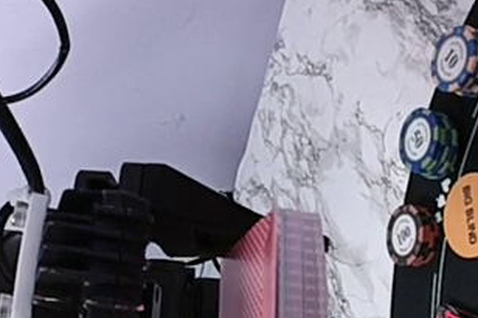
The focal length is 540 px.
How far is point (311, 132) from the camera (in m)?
0.522
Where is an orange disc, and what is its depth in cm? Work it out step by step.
Location: (474, 207)
Edge pixels: (474, 172), (474, 258)
Apparent size = 258 - 172 = 86 px
Real size ≈ 4.9 cm
Depth = focal length * real size / apparent size = 540 * 4.9 / 86 = 30.8 cm
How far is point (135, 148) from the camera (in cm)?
74.9
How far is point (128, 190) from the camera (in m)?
0.197
